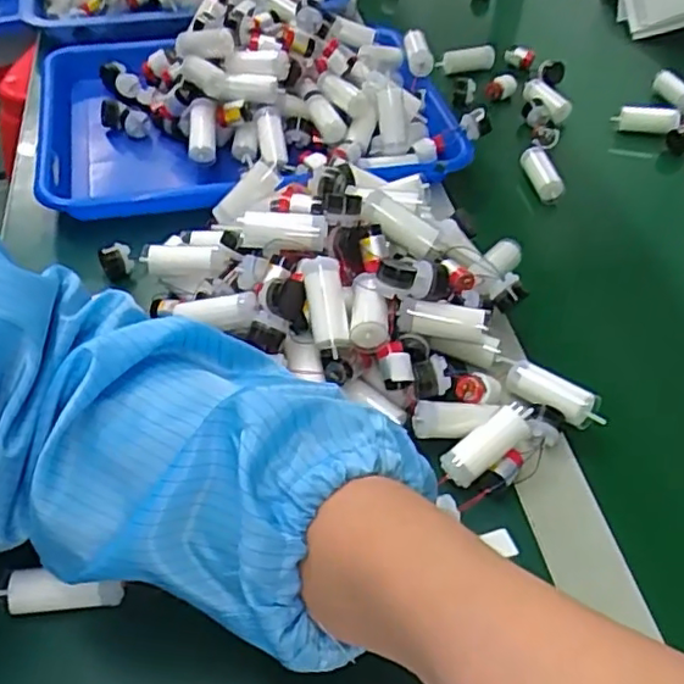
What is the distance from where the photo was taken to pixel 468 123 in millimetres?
586

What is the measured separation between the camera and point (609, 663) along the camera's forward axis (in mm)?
172

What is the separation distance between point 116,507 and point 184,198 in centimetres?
31.1

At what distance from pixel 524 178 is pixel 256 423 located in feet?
1.528

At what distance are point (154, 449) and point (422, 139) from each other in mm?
410

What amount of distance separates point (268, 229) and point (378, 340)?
0.320 feet

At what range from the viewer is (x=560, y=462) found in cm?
39.8

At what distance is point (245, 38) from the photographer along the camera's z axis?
595 millimetres

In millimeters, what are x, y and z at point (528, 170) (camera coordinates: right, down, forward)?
(157, -144, 607)

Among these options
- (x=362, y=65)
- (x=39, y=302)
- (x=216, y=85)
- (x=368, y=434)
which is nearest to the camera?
(x=368, y=434)

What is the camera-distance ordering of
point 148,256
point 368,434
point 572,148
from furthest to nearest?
point 572,148, point 148,256, point 368,434

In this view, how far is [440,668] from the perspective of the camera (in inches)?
7.39

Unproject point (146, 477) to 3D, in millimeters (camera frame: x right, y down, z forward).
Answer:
(-75, 52, 270)

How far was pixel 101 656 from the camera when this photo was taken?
316 mm

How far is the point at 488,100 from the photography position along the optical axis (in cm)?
70.4

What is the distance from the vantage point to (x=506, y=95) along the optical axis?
70.6 centimetres

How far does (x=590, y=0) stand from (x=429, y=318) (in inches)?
30.88

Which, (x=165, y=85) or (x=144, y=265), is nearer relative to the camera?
(x=144, y=265)

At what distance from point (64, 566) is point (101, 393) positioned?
73 millimetres

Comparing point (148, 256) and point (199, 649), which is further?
point (148, 256)

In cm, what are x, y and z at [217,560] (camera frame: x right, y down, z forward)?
(-4.6, 8.0, 25.6)

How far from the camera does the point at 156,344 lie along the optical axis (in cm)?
29.6

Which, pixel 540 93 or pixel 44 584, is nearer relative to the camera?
pixel 44 584
